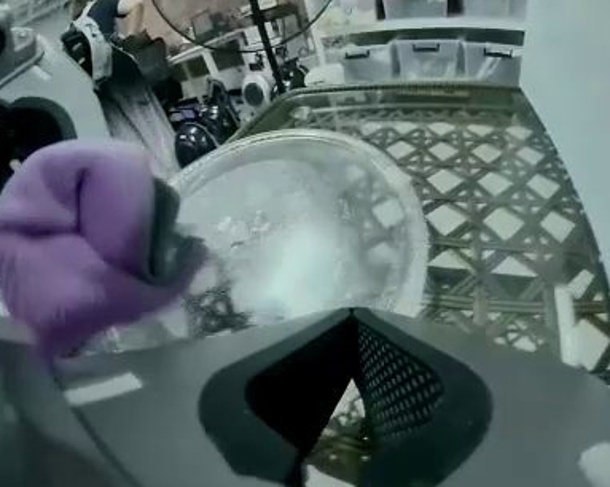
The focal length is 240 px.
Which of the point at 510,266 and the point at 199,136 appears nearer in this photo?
the point at 510,266

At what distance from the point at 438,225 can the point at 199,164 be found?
23.5cm

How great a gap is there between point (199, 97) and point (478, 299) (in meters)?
3.645

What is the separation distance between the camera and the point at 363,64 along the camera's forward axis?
1208 mm

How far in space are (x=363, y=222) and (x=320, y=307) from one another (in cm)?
6.6

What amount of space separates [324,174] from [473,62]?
147.0 centimetres

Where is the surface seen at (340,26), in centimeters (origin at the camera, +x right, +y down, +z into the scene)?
(15.4, -134.2, 111.1)

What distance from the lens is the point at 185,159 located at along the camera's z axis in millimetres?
1328

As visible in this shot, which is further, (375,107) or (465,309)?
(375,107)

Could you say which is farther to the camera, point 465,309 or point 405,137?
point 405,137

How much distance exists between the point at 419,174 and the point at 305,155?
10.8 centimetres

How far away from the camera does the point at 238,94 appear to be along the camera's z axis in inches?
95.14

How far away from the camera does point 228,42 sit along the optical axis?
1.888m

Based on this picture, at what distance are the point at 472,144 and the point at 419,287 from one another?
0.163m

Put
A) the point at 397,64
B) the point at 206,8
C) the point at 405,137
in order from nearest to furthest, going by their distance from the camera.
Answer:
1. the point at 405,137
2. the point at 397,64
3. the point at 206,8

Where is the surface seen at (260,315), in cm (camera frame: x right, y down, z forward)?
(-2.8, 4.5, 15.4)

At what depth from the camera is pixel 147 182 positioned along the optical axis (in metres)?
0.092

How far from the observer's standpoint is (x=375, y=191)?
17.9 cm

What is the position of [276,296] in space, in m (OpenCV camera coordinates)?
(-0.018, 0.034, 0.157)

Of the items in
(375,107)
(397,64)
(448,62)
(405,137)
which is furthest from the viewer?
(397,64)

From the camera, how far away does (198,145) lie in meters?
1.266

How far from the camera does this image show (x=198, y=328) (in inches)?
6.40

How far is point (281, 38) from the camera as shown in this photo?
1.548 m
